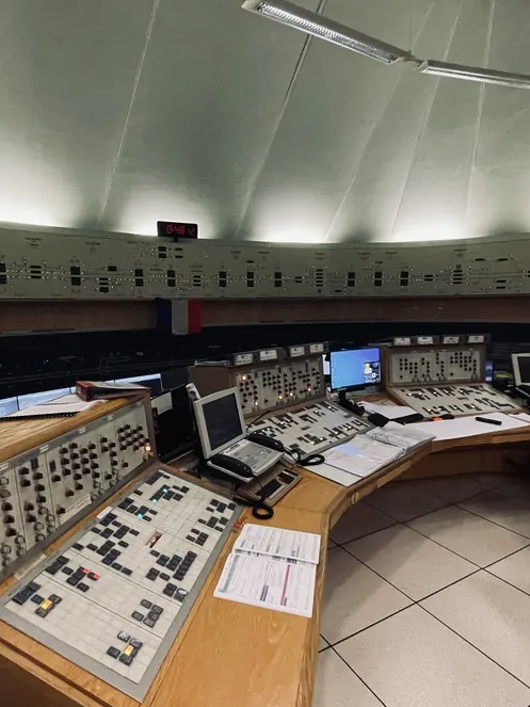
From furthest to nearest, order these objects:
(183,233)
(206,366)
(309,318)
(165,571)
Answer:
(309,318), (183,233), (206,366), (165,571)

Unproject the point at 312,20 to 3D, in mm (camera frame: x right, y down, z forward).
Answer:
(247, -1810, 2208)

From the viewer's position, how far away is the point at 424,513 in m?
3.14

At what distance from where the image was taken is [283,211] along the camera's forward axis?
4.31 m

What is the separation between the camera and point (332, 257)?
448 cm

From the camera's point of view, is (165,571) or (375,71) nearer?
(165,571)

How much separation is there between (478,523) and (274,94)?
383 cm

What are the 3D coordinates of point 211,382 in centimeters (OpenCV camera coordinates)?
(-30, 16, 215)

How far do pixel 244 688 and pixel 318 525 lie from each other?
69 cm

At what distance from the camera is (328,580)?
2331 mm

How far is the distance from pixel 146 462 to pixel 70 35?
2.97m

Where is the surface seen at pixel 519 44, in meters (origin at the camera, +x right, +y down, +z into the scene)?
(2.32, -2.85, 3.93)

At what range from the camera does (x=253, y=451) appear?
1825mm

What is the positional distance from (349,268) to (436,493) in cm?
242

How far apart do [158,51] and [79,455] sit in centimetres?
318

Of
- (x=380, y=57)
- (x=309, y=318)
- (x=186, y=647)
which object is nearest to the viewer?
(x=186, y=647)

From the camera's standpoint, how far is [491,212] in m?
4.57

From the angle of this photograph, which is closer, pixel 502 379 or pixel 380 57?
pixel 380 57

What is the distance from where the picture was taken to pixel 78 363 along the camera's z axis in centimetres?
366

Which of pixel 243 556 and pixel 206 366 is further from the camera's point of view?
pixel 206 366

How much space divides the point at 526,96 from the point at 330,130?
187 centimetres

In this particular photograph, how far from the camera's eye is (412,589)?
2.31 metres

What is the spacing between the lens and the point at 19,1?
2384mm
